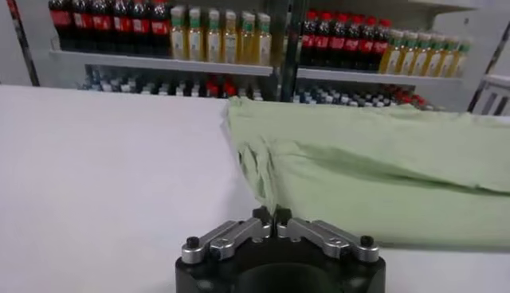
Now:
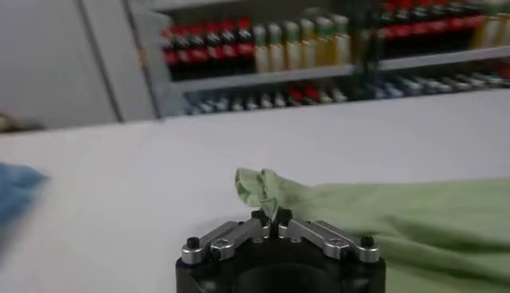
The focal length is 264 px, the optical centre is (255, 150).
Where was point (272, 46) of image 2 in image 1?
[191, 31]
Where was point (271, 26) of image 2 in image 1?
[190, 9]
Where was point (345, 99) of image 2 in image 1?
[263, 102]
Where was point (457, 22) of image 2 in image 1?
[368, 45]
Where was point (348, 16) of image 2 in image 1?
[270, 15]
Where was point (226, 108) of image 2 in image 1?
[133, 91]
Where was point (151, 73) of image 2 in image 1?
[31, 32]
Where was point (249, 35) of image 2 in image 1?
[162, 12]
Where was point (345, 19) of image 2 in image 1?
[267, 18]
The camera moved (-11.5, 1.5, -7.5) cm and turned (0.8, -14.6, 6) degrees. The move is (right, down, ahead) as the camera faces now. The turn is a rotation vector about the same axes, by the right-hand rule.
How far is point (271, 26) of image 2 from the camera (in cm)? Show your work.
Match in image 1: (190, 9)
Lens distortion: small
With the camera's turn undone = (190, 9) rotated by (-0.8, 14.6, -6) degrees = (245, 22)
Disparity in x = 245 − 271 = -26 px
Pixels from centre = 245 − 255 = -10 px
Depth = (focal length × move right − pixels from centre × move ahead) / disparity = (264 × (-11.5) − (-10) × (-7.5)) / (-26) = (-3036 − 75) / (-26) = -3111 / (-26) = 119.7 cm
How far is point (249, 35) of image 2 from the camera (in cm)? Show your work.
Match in image 1: (162, 12)
Lens distortion: small
With the camera's turn undone = (162, 12) rotated by (-0.8, 14.6, -6) degrees = (221, 31)
Disparity in x = 221 − 249 = -28 px
Pixels from centre = 221 − 255 = -34 px
Depth = (focal length × move right − pixels from centre × move ahead) / disparity = (264 × (-11.5) − (-34) × (-7.5)) / (-28) = (-3036 − 255) / (-28) = -3291 / (-28) = 117.5 cm
